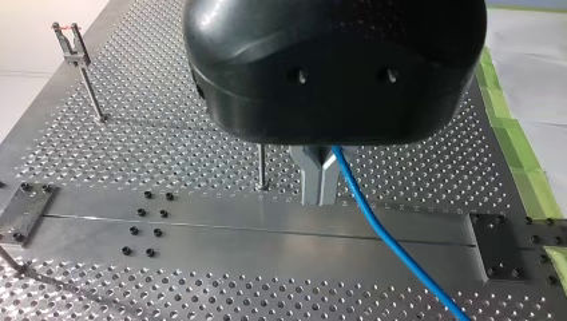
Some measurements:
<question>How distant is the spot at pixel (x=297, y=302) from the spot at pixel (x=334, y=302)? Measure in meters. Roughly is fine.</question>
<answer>Somewhere around 0.04 meters.</answer>
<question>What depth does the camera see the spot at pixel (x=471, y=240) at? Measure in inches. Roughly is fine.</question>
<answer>I'd say 21 inches.</answer>
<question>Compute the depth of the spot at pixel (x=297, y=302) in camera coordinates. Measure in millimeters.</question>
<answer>The spot at pixel (x=297, y=302) sits about 473 millimeters away.</answer>
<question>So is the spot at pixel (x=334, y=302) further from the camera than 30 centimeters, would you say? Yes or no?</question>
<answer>yes</answer>
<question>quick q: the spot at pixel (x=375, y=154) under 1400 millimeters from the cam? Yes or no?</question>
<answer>yes</answer>
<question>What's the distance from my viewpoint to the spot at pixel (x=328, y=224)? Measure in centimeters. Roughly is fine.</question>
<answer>55 centimeters.</answer>
